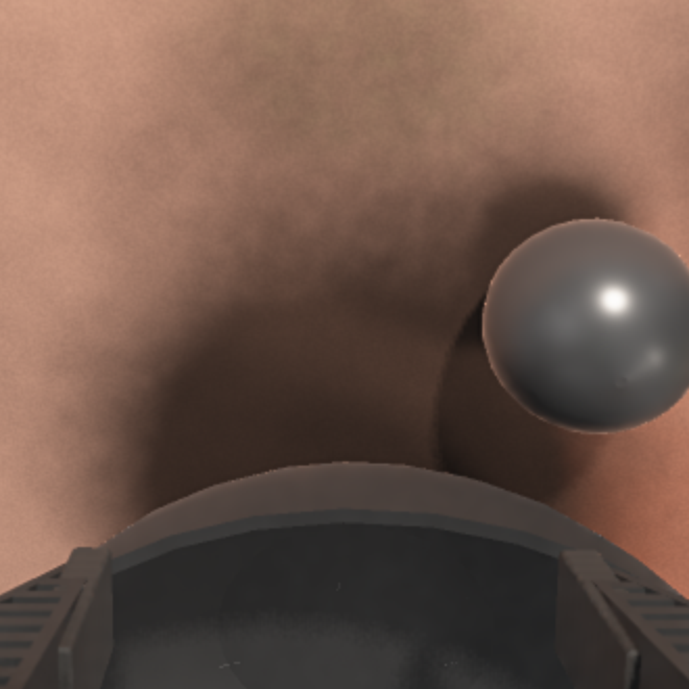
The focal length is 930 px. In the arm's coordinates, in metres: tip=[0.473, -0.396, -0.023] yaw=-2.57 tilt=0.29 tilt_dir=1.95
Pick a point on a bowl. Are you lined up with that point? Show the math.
Bowl: at (343, 621)
Going straight down, the gripper lands at: (334, 480)
Error right in the image ~ 0.004 m
Error up in the image ~ -0.073 m
Image right, in the arm's axes = (cos(yaw), sin(yaw)) = (cos(-2.57), sin(-2.57)) = (-0.841, -0.541)
Image up, in the arm's axes = (-sin(yaw), cos(yaw)) = (0.541, -0.841)
Move = error right * image right + error up * image up = 0.004 * (-0.841, -0.541) + (-0.073) * (0.541, -0.841) = (-0.043, 0.059) m
Goal = tip + move = (0.473, -0.396) + (-0.043, 0.059) = (0.430, -0.337) m
Distance to move = sqrt((-0.043)**2 + 0.059**2) = 0.073 m
Lined up (within 0.02 m)? 0.073 >= 0.02, so no
